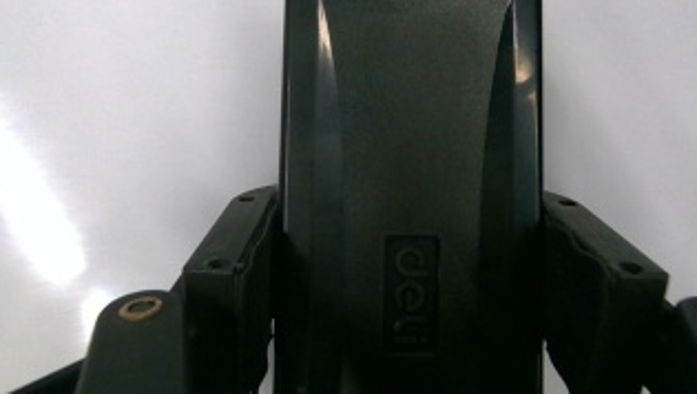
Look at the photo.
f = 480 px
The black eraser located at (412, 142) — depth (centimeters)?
7.8 centimeters
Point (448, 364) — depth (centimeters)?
7.6 centimeters
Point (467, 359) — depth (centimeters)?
7.6 centimeters
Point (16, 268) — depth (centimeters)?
10.6 centimeters
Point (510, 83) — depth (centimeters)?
7.9 centimeters
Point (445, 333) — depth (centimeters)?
7.6 centimeters
